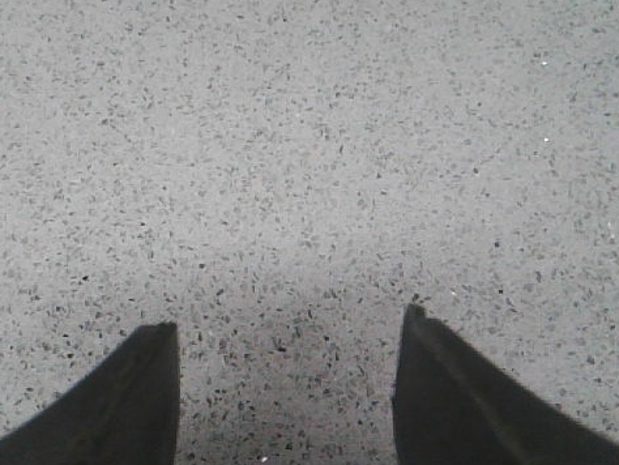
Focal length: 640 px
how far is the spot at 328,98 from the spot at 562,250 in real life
around 116 mm
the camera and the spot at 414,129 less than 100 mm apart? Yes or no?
no
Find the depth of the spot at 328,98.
around 284 mm
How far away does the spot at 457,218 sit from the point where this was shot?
around 268 mm
